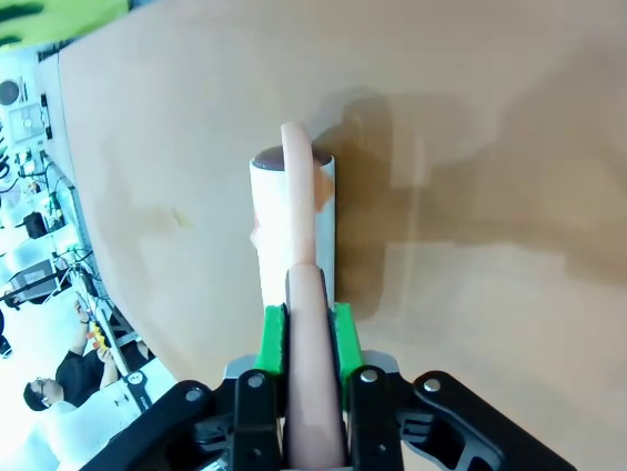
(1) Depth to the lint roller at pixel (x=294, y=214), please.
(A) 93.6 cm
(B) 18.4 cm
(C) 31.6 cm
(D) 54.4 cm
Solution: B
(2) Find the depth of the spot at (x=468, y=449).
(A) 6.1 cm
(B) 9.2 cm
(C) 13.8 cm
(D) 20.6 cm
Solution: B
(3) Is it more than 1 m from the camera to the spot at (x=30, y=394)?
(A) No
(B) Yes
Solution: B
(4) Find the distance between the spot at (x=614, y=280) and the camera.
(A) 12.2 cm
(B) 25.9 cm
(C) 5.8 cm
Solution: A
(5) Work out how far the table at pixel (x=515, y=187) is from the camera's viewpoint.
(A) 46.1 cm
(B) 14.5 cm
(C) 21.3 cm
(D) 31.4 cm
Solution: B
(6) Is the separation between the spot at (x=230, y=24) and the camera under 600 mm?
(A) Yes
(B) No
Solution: A
